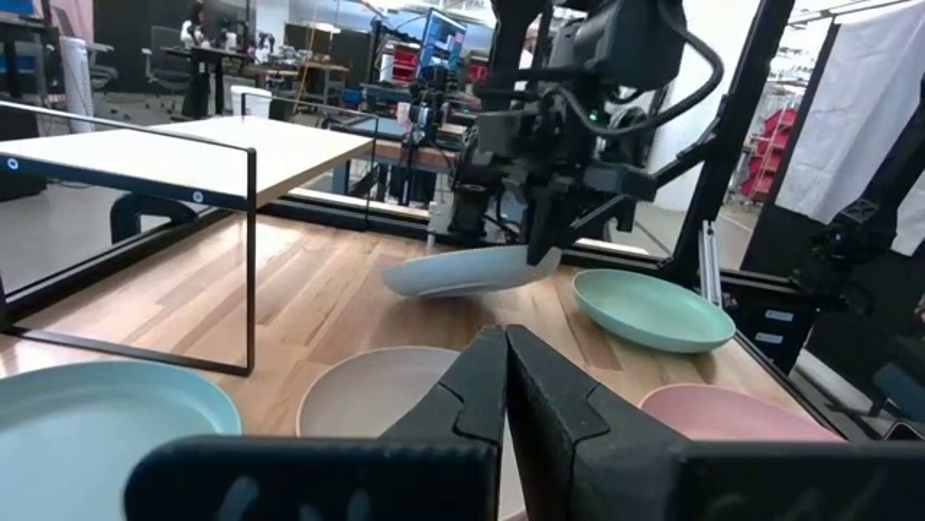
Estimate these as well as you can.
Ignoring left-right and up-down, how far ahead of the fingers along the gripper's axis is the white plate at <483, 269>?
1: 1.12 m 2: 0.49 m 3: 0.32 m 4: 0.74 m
3
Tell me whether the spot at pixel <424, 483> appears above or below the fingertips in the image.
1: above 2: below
2
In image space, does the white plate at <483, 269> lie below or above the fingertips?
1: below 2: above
2
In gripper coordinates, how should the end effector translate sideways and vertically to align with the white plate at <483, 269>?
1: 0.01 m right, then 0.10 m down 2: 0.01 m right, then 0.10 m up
1
